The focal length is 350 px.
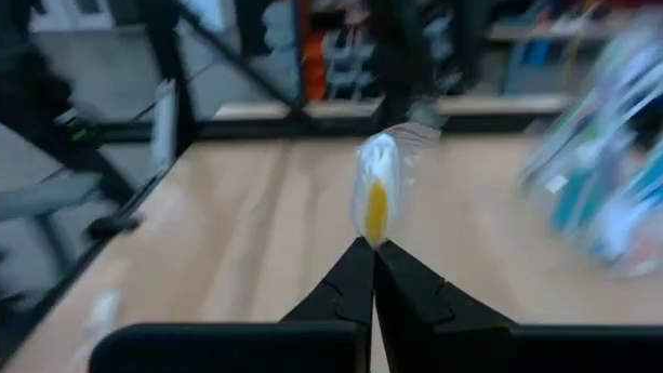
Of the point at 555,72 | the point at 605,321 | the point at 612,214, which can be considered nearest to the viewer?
the point at 605,321

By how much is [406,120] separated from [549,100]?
33.0 centimetres

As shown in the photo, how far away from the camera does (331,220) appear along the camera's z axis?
409 mm

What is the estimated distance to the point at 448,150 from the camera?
0.545m

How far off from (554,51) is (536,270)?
3772 mm

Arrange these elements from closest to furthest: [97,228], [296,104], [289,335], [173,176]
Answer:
[289,335], [97,228], [173,176], [296,104]

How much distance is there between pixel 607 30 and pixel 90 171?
2331mm

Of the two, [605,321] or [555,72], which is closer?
[605,321]

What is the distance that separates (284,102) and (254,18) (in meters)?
3.703

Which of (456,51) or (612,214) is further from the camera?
(612,214)

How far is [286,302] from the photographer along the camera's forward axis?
12.26 inches

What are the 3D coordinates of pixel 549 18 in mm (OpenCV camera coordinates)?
(1228, -942, 1932)

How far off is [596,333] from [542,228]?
15.92 inches

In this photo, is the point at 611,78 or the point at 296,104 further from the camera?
the point at 296,104

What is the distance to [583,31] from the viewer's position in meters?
1.798

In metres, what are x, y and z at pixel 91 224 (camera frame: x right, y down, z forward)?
(-0.283, 0.045, 0.411)

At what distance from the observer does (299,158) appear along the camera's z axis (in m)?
0.545

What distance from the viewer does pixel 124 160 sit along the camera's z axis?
56.2 centimetres

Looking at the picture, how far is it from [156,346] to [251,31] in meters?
4.378

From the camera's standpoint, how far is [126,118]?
2.176 feet

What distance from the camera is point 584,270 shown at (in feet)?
1.068

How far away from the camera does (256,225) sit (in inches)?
16.03

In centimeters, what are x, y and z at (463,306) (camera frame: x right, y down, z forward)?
(2.4, 2.2, 6.2)
